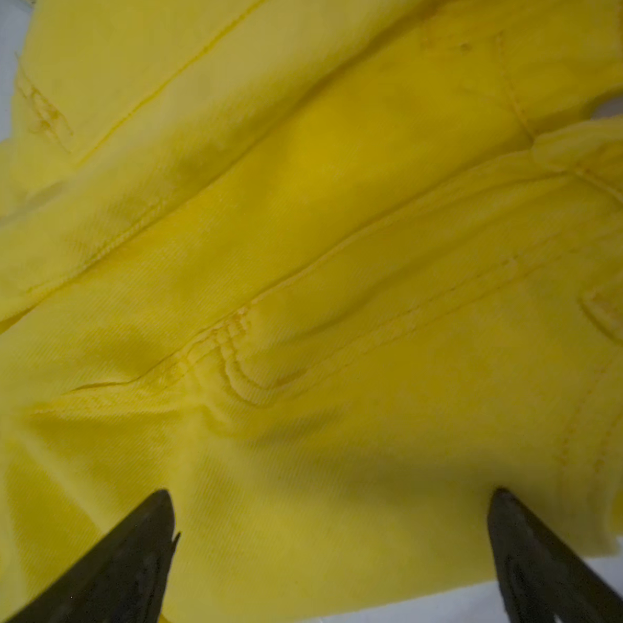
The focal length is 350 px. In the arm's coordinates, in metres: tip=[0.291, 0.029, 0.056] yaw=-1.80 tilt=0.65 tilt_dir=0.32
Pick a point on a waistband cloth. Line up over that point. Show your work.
Waistband cloth: pixel (331, 268)
Spot straight below the gripper: (345, 482)
Error right in the picture: about -0.005 m
Error up in the picture: about 0.065 m
Picture right, in the arm's axes = (cos(yaw), sin(yaw)) = (cos(-1.80), sin(-1.80)) = (-0.227, -0.974)
Picture up, in the arm's axes = (-sin(yaw), cos(yaw)) = (0.974, -0.227)
Move = error right * picture right + error up * picture up = -0.005 * (-0.227, -0.974) + 0.065 * (0.974, -0.227) = (0.064, -0.010) m
Target = tip + move = (0.291, 0.029) + (0.064, -0.010) = (0.355, 0.019) m
Length of the move = sqrt(0.064^2 + (-0.010)^2) = 0.065 m
Lined up before the move (within 0.02 m)? 0.065 >= 0.02, so no
